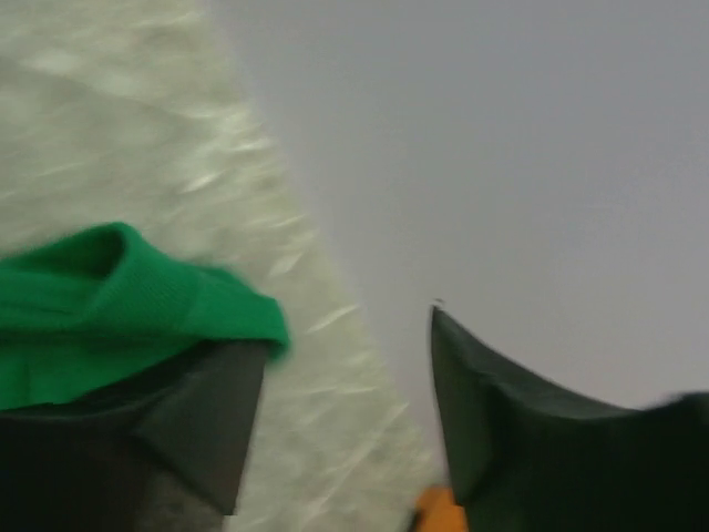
Q: With point column 26, row 62 as zero, what's the depth of point column 279, row 102?
(A) 5.0 cm
(B) 10.5 cm
A: (B)
Q: Estimate the distance that separates point column 392, row 515 and point column 491, row 55.
(A) 48.3 cm
(B) 102.1 cm
A: (A)
Q: How far from the camera would you say point column 410, row 413 is?
(A) 53.8 cm
(B) 81.6 cm
A: (A)
Q: Give me the depth of point column 392, row 515.
(A) 108.3 cm
(B) 50.1 cm
A: (B)
Q: What's the camera depth reading for point column 117, row 87?
(A) 41.5 cm
(B) 28.5 cm
A: (B)
Q: Which has the larger distance to the camera, point column 336, row 181 or point column 491, row 55?
(A) point column 491, row 55
(B) point column 336, row 181
A: (B)
Q: Please estimate how far point column 117, row 87 lies from point column 410, row 413.
(A) 45.2 cm
(B) 25.9 cm
A: (A)
